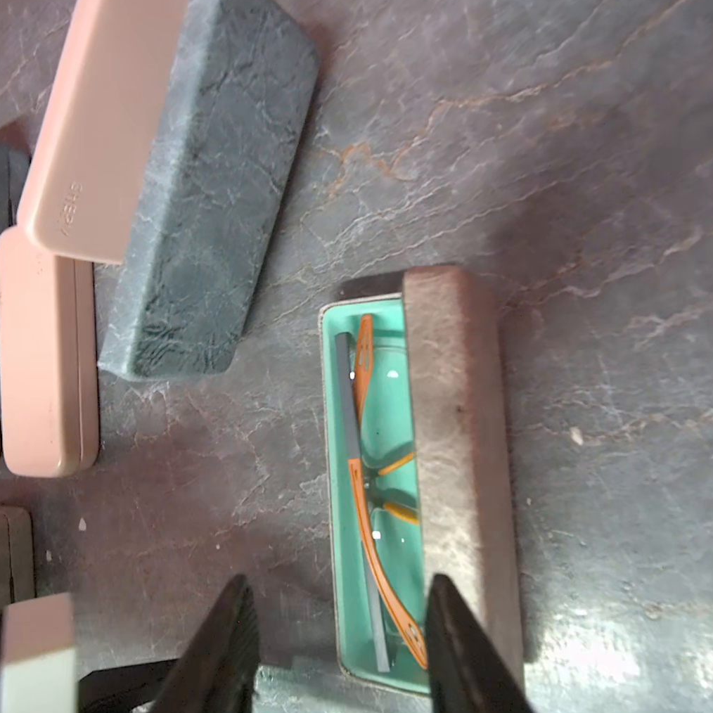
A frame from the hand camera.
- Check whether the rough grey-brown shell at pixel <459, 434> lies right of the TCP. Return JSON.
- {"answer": true}
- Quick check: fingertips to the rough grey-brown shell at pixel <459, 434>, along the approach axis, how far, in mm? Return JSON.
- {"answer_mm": 70}
